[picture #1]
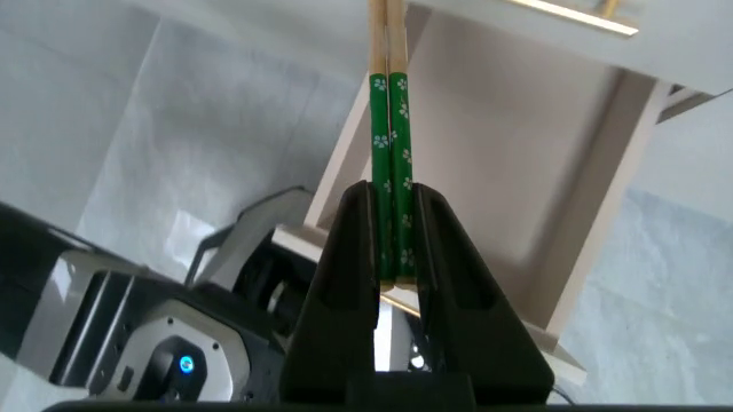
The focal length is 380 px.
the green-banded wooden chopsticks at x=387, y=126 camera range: 14.1 cm
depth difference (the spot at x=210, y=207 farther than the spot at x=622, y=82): 57.8 cm
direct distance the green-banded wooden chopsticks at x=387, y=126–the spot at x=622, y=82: 57.7 cm
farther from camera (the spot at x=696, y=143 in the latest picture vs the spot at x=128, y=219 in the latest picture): the spot at x=128, y=219 in the latest picture
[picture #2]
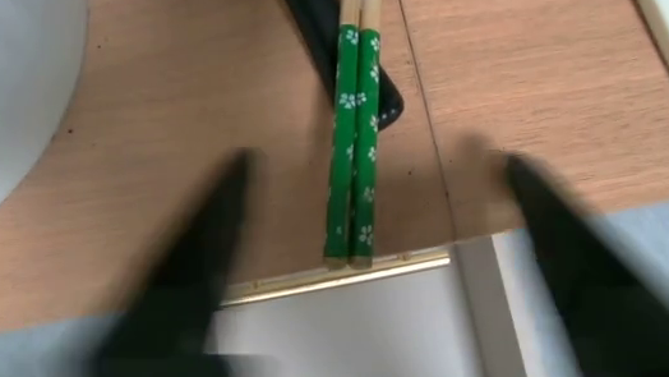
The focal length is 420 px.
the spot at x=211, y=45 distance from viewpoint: 16.4 cm
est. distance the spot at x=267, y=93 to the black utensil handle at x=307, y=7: 3.6 cm
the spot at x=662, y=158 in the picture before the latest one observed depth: 62.9 cm
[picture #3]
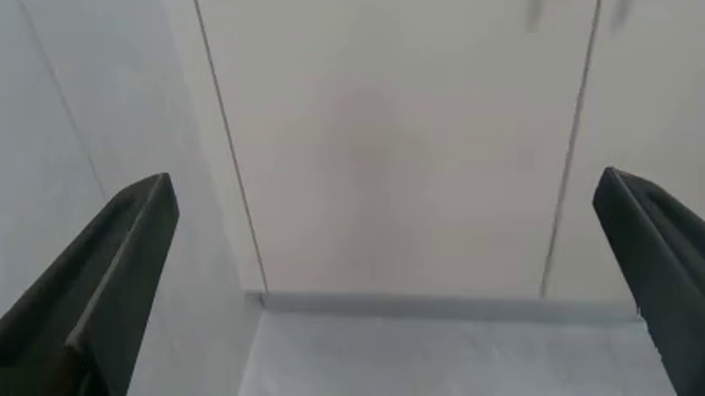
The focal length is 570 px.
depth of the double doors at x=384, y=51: 60.3 cm
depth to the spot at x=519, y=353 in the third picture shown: 87.4 cm
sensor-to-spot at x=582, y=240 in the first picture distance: 46.8 cm
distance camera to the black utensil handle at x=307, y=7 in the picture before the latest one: 14.5 cm
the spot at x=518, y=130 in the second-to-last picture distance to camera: 15.7 cm
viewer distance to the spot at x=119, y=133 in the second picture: 15.7 cm
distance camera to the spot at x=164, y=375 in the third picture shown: 59.6 cm
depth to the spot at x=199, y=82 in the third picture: 64.9 cm
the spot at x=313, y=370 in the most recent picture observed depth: 87.2 cm
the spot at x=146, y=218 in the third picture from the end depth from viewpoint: 118.7 cm
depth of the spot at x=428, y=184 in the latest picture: 70.3 cm
